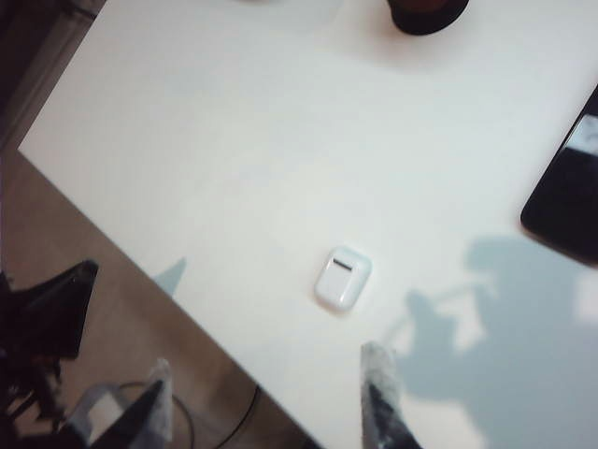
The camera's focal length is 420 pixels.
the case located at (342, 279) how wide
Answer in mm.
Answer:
43 mm
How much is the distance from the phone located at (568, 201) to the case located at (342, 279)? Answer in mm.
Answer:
199 mm
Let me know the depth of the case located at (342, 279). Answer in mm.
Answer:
403 mm
